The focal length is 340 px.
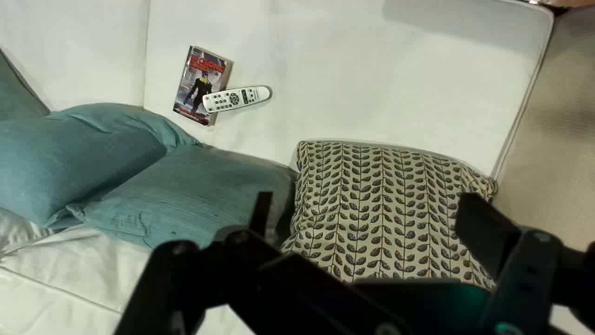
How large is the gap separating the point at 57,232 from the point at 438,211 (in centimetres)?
80.1

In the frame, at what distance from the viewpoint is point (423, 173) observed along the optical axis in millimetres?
703

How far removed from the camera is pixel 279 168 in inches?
33.64

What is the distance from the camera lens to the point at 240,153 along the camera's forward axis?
2.944 feet

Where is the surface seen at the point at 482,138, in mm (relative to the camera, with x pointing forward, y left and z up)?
(750, -402, 67)

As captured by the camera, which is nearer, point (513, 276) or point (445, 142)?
point (513, 276)

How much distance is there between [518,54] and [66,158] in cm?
94.2

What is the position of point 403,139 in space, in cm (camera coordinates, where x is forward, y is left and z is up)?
(78.8, -23.9, 6.8)

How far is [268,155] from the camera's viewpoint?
88.4cm

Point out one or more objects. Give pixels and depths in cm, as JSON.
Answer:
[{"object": "book", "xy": [198, 78], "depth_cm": 84.9}, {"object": "white remote", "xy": [236, 99], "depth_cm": 83.8}]

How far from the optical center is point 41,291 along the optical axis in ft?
2.073

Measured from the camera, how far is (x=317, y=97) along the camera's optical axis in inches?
32.15

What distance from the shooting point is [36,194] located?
62.7cm

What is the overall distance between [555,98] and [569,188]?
0.585 ft

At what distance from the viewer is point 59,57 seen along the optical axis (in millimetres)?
962

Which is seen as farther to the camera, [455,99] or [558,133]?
[455,99]

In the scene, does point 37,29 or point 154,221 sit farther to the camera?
point 37,29

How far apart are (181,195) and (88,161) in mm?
238
